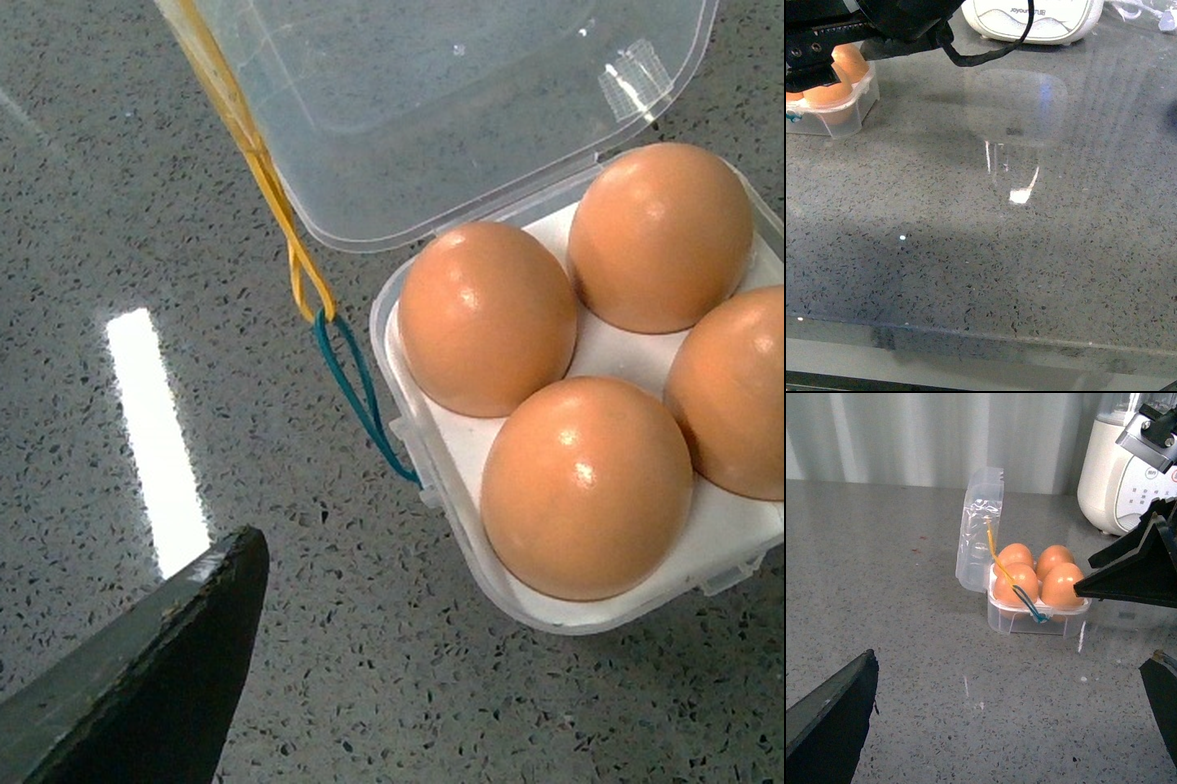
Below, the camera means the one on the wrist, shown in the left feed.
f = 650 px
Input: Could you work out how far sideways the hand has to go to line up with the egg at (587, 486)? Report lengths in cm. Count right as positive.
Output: 1.3
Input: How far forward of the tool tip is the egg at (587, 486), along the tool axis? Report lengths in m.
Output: 0.019
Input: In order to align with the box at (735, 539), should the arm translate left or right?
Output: right
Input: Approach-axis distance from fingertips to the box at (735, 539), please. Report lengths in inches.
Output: 1.0
